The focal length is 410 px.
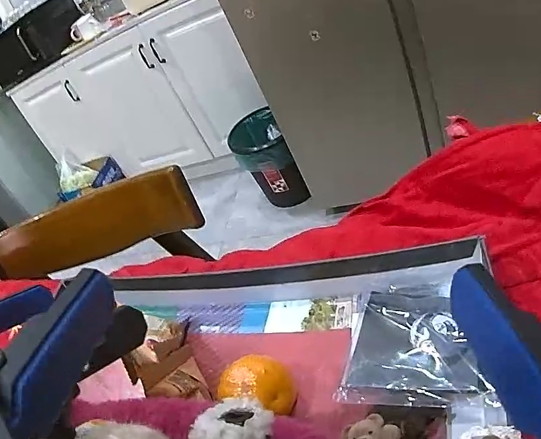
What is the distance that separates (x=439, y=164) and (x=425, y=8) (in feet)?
2.46

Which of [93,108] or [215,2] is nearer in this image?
[215,2]

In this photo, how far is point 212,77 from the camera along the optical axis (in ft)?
4.87

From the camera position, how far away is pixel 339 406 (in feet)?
0.63

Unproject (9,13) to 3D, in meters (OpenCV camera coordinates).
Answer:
(-1.446, -1.041, 1.668)

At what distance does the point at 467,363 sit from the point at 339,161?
1062 mm

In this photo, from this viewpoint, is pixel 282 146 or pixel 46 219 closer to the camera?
pixel 46 219

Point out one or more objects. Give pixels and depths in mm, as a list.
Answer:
- dark plastic sleeve (417,346): 183 mm
- small brown teddy (370,432): 150 mm

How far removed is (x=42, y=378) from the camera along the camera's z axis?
0.240ft

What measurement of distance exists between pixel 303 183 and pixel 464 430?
128.9 cm

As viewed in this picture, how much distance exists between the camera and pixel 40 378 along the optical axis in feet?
0.24

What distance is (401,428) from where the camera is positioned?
0.491 feet

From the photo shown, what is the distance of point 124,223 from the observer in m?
0.49

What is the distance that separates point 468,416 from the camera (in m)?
0.15

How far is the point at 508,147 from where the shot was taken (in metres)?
0.22

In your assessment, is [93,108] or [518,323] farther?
[93,108]

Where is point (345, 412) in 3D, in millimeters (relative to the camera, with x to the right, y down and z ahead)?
(37, 100, 189)

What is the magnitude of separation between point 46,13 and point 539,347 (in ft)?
6.45
